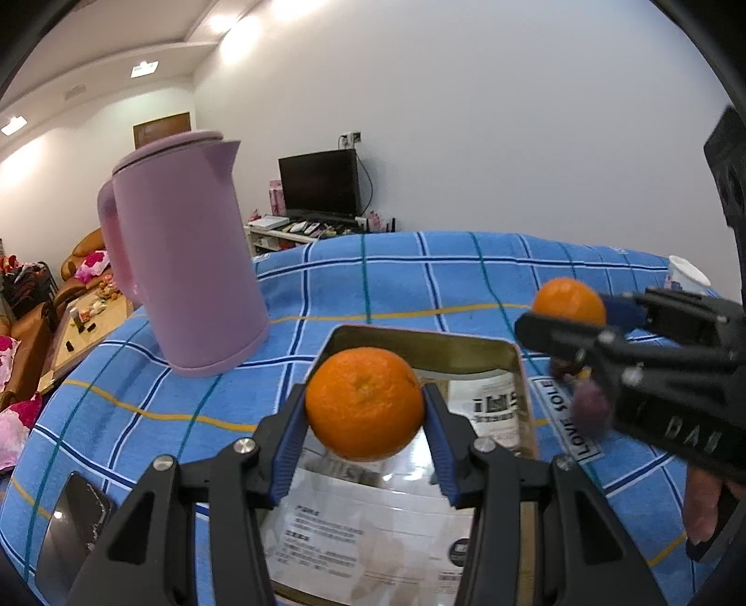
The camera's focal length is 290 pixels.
> Say which is more distant from the camera: the pink kettle or the small orange located at x=363, y=398.
The pink kettle
> For a 7.1 centimetres opening, is the small orange located at x=363, y=398 narrow enough? True or false?
True
> Work out how far the pink kettle located at x=169, y=215 is from the blue checked cloth located at x=369, y=274.
Approximately 23.3 centimetres
